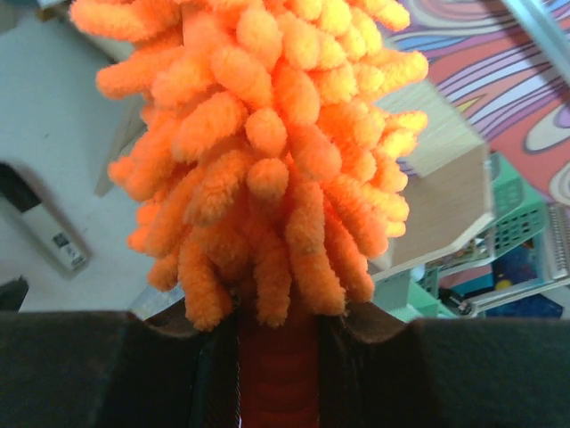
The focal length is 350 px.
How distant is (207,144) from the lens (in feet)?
0.244

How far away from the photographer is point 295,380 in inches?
3.69

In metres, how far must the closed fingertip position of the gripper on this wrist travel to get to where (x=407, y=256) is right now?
0.267

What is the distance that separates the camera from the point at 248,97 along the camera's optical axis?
7.6cm

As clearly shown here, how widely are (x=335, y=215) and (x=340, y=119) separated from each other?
0.076 feet

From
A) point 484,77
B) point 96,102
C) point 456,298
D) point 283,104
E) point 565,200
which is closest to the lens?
point 283,104

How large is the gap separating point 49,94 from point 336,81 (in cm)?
57.4

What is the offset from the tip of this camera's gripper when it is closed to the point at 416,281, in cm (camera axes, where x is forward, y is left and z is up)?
(54.3, -26.2, -10.8)

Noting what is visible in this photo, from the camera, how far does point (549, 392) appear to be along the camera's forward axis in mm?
30

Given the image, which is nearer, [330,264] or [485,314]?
[330,264]

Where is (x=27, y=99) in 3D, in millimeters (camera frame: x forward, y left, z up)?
(488, 359, 165)

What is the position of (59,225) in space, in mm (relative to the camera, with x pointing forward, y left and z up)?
(407, 262, -8)

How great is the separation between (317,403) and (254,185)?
0.059m

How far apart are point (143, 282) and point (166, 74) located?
454mm

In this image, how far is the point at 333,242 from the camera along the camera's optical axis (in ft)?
0.290

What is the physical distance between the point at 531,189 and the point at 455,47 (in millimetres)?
347

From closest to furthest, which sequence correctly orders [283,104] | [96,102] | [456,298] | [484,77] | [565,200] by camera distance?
[283,104]
[96,102]
[484,77]
[456,298]
[565,200]

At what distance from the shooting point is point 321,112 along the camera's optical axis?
0.085 m

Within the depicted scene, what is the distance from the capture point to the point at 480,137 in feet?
1.303

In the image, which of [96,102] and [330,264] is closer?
[330,264]

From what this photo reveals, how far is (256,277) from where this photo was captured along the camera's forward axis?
0.282 ft

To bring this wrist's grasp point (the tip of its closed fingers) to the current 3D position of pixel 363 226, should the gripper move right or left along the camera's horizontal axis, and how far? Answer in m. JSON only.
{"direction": "right", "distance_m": 0.021}

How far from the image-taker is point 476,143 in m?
0.397

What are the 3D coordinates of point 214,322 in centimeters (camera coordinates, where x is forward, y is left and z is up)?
(7.2, 1.4, -2.1)

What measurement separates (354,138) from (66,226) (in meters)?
0.475

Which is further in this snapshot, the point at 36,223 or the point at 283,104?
the point at 36,223

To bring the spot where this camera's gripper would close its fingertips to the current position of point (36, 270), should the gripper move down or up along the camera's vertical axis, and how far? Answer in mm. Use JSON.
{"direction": "down", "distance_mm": 45}
